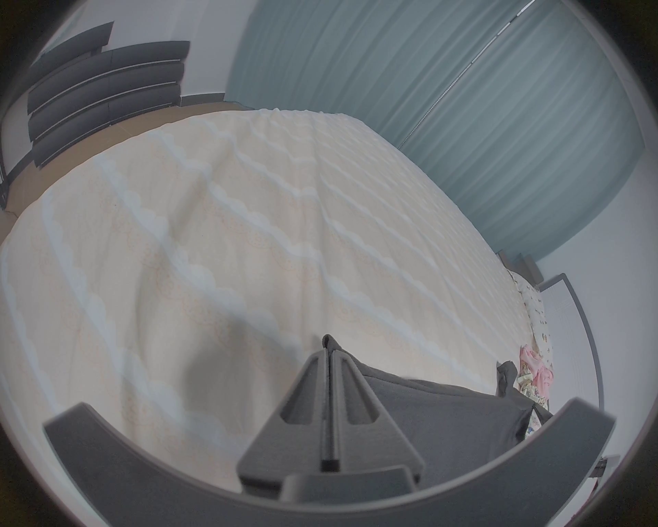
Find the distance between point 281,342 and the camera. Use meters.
0.117
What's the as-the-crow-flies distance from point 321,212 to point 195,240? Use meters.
0.136
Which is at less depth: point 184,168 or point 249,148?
point 184,168
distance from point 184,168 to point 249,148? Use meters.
0.106
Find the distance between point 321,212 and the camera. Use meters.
0.206
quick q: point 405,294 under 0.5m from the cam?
Yes
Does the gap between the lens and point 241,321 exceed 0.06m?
Yes
